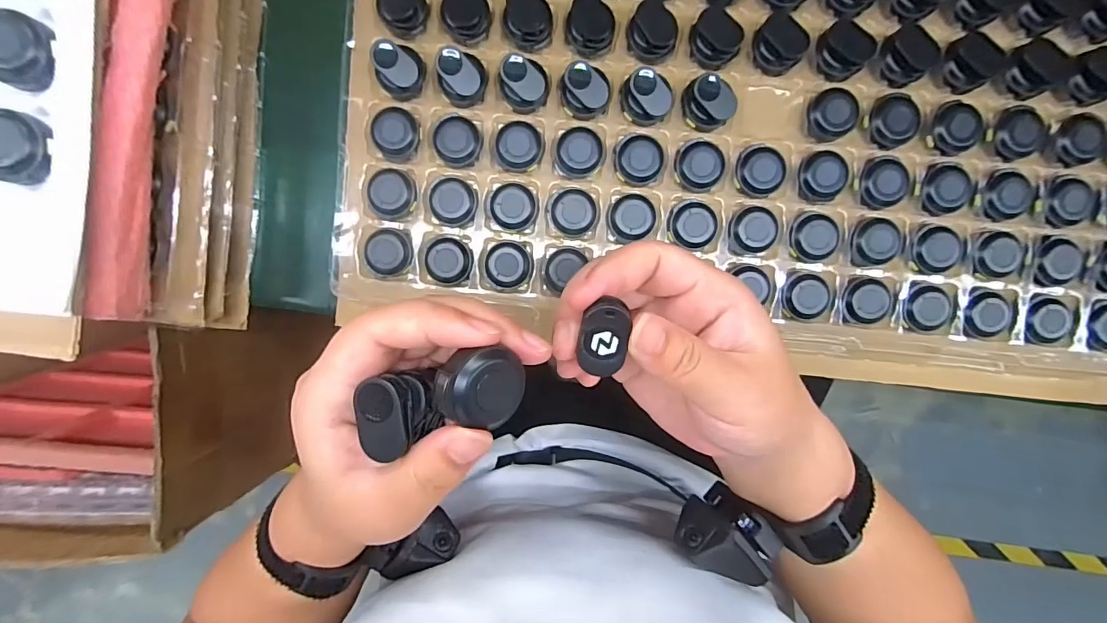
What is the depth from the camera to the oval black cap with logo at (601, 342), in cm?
16.8
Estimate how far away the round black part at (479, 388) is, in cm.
16.3
